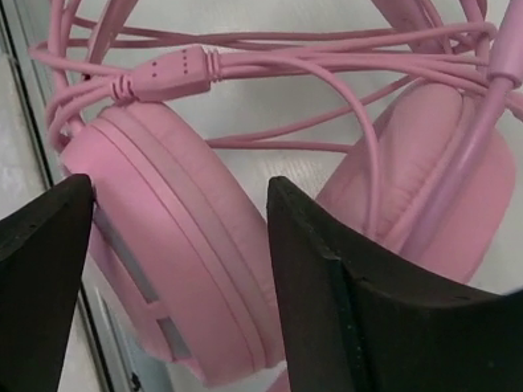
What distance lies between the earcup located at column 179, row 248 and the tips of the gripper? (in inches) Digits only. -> 0.7
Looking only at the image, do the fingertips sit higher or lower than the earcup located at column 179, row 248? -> higher
